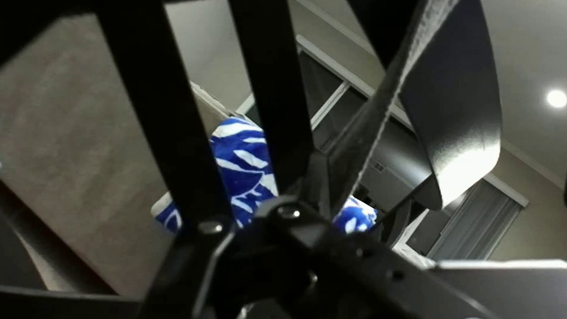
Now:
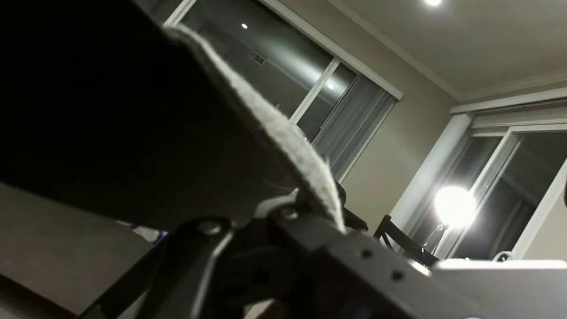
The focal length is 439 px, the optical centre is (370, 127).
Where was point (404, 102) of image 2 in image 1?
[530, 209]
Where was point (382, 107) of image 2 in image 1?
[505, 215]
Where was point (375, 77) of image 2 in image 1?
[496, 183]
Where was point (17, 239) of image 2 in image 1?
hidden
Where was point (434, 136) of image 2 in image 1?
[566, 249]
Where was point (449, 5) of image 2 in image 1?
out of view
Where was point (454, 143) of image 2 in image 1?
out of view
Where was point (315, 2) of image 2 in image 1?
hidden
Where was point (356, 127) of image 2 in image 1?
[478, 234]
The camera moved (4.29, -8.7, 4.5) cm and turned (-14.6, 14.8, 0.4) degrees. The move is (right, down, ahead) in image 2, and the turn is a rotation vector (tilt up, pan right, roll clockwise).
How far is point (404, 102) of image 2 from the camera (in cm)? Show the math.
Match in image 1: (530, 209)
Lens distortion: small
With the camera's turn undone = (530, 209) rotated by (14.6, -14.8, -0.4) degrees = (408, 93)
Shift in y = 93 − 102 = -9 px, too small to triangulate
Estimated depth ≈ 473.8 cm
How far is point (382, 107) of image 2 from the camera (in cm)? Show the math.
Match in image 1: (505, 215)
Lens distortion: small
With the camera's turn undone = (505, 215) rotated by (14.6, -14.8, -0.4) degrees = (386, 100)
Shift in y = 100 − 107 = -7 px, too small to triangulate
Estimated depth ≈ 469.4 cm
